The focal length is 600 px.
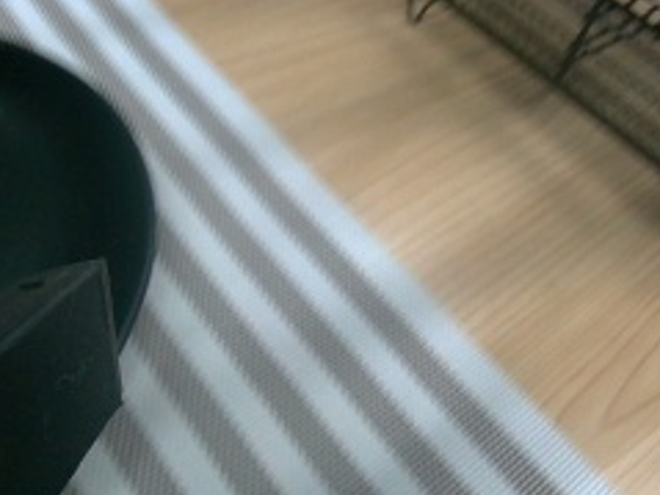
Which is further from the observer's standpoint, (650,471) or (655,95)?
(655,95)

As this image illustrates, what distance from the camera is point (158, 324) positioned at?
0.664ft

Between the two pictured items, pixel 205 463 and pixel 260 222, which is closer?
pixel 205 463

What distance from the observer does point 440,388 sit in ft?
0.649

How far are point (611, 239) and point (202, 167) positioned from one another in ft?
0.557

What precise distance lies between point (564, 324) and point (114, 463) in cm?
15.9

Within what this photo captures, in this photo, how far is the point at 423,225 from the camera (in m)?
0.238

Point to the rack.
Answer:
(653, 26)

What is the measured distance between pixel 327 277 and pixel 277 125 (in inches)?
3.15

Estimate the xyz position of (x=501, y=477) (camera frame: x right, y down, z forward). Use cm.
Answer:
(5.3, 7.1, 18.2)

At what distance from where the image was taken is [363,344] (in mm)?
205

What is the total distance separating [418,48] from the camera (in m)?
0.304

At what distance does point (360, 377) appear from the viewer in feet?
0.649

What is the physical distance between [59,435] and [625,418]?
0.185 meters

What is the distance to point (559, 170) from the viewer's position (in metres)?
0.263

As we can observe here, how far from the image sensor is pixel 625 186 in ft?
0.856

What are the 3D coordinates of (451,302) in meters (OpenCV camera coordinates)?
(0.045, 0.020, 0.218)
